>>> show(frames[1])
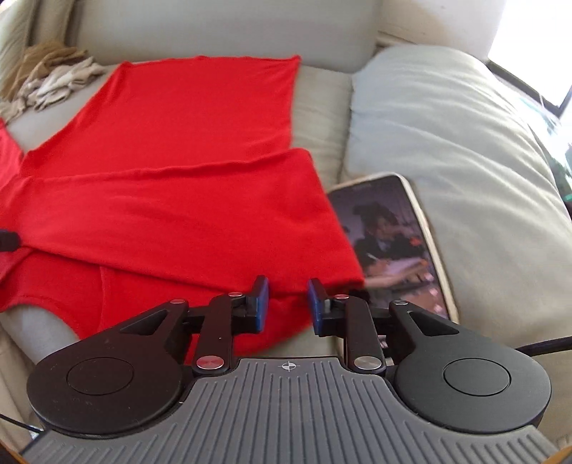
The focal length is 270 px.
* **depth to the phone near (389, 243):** 201 mm
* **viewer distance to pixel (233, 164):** 233 mm
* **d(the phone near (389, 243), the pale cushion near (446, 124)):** 179 mm
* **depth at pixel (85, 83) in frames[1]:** 386 mm
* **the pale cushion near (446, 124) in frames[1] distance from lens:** 259 mm
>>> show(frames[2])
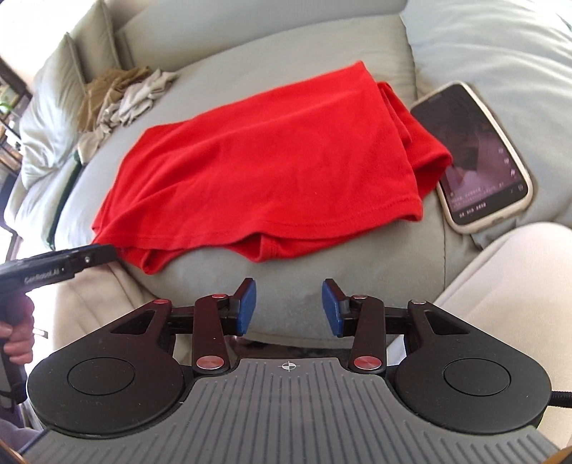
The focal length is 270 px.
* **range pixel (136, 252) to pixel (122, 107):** 547 mm
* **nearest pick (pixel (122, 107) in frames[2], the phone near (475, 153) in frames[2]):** the phone near (475, 153) in frames[2]
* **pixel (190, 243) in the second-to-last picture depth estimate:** 179 mm
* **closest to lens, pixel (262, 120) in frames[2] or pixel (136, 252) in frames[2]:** pixel (136, 252) in frames[2]
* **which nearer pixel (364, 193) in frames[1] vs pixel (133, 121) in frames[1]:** pixel (364, 193) in frames[1]
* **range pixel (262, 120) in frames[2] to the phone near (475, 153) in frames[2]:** 258 mm
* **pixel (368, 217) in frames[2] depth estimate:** 195 mm
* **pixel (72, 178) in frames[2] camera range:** 568 mm
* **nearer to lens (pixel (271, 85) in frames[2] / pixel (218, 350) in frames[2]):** pixel (218, 350) in frames[2]
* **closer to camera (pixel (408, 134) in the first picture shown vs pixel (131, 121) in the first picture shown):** pixel (408, 134) in the first picture shown
